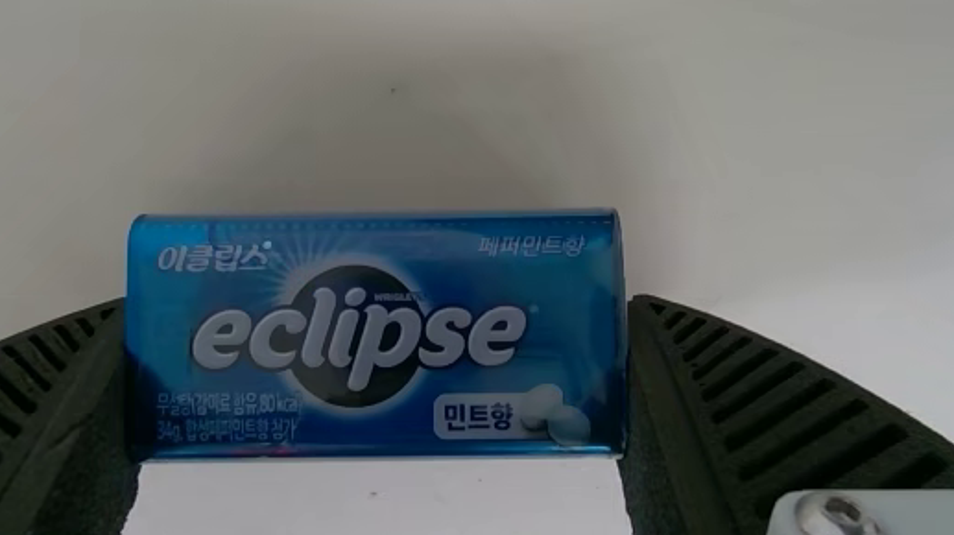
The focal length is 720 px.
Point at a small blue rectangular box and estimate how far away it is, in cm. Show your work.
Position in the image: (345, 334)
Edges: (125, 336), (623, 332)
Apparent size = √((623 − 125)² + (336 − 332)²) = 498 px
Real size ≈ 7.3 cm
Depth = focal length × real size ÷ apparent size = 720 × 7.3 ÷ 498 = 10.6 cm
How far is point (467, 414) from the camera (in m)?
0.10
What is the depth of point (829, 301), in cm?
14.3
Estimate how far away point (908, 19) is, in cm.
14.0
